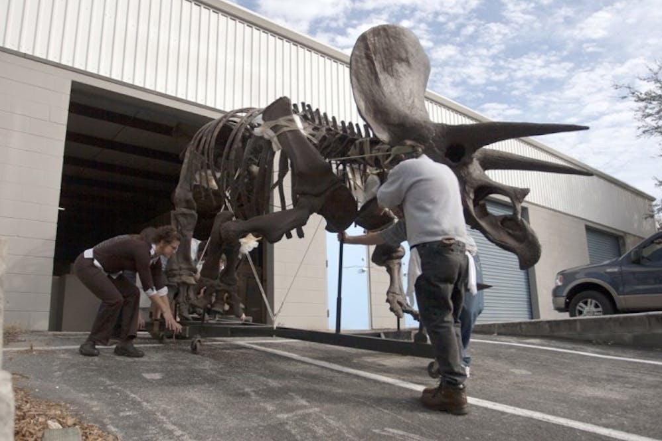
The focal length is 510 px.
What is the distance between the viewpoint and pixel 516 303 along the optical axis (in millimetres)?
18464

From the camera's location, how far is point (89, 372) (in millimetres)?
4455

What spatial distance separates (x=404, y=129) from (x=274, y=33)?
790cm

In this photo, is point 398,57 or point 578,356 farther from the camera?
point 578,356

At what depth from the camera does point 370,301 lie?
12.6 metres

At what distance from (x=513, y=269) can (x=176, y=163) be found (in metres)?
12.3

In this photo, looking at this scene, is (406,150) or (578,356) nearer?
(406,150)

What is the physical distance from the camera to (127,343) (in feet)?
17.7

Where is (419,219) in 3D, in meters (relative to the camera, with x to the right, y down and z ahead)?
(0.65, -0.01, 3.74)

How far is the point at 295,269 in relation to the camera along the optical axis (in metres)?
11.5

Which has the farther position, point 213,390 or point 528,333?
point 528,333

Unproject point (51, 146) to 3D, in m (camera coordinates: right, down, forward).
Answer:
(-4.71, -1.25, 8.67)

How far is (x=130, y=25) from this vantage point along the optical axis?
31.8 ft

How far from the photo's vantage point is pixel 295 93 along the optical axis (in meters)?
12.1

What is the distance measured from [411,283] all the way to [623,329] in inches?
226

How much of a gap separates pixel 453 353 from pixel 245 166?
4496mm

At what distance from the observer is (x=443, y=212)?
371 centimetres

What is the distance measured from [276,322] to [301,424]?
26.3 feet

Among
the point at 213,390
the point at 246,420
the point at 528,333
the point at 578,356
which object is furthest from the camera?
the point at 528,333

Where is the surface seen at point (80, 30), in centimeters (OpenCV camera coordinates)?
(-444, -336, 910)

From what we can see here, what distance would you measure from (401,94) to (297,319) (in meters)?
7.01

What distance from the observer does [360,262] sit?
12718mm

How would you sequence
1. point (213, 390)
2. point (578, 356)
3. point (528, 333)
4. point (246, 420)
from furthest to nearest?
point (528, 333), point (578, 356), point (213, 390), point (246, 420)
